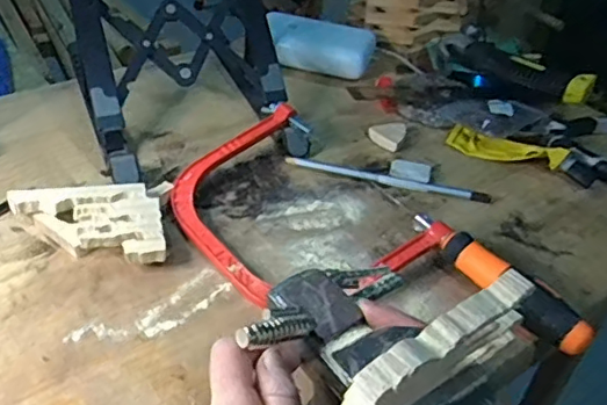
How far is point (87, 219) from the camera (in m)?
0.438
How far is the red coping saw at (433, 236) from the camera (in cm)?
44.6
